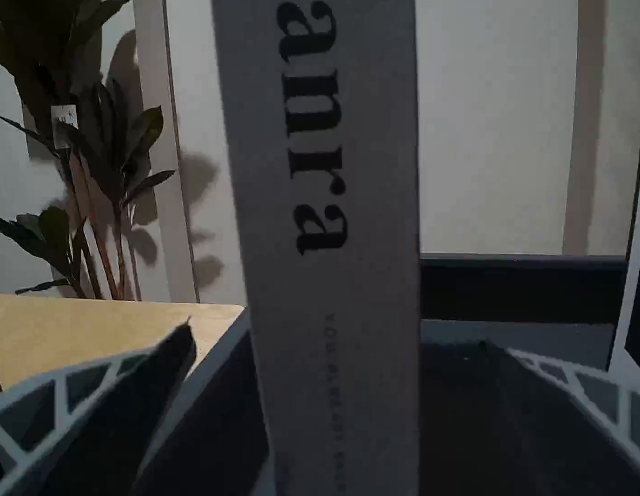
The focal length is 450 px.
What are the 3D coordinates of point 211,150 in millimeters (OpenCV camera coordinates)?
(-395, -348, 1586)

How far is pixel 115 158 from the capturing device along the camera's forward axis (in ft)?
4.508

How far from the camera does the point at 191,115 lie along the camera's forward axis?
1556 millimetres

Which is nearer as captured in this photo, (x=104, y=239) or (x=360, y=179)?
(x=360, y=179)

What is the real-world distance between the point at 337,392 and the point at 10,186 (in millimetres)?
2146

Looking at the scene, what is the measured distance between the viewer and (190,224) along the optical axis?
5.556ft

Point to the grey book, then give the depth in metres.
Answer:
[332,216], 0.108 metres

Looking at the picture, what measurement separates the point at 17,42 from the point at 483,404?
1.392 m

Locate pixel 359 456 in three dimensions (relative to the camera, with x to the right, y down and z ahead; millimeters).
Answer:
(11, 63, 131)

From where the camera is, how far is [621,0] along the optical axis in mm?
1180

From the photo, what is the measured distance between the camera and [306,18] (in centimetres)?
9.3

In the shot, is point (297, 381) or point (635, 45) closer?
point (297, 381)

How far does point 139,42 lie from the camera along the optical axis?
1327mm

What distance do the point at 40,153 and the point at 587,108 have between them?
185.5cm

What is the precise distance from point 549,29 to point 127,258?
1.518 metres

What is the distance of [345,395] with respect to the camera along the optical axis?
4.89 inches

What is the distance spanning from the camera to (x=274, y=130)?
102 millimetres
